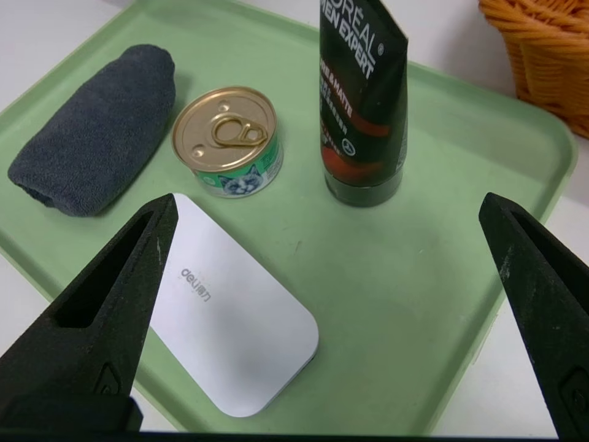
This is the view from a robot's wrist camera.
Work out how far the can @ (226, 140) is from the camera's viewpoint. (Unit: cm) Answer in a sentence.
Seen from the camera, the can @ (226, 140) lies at a depth of 24.0 cm.
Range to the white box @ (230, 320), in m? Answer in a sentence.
The camera is separated from the white box @ (230, 320) by 0.193 m.
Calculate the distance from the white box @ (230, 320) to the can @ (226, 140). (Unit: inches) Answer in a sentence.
Taking depth into account, the white box @ (230, 320) and the can @ (226, 140) are 4.3 in apart.
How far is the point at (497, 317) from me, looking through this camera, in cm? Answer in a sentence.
The distance between the lens and the point at (497, 317) is 20.7 cm.
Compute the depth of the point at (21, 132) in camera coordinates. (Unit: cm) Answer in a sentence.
The z-distance from the camera to the point at (21, 132) is 32.3 cm.
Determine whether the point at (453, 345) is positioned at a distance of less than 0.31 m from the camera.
yes
